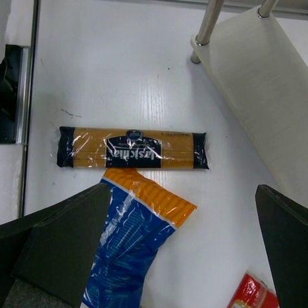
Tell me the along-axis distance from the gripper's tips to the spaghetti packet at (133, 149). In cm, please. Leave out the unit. 24.6
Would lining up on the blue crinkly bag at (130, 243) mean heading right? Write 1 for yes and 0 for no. 0
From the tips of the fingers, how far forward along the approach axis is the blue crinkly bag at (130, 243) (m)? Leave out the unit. 0.084
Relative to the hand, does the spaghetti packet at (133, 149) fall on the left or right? left
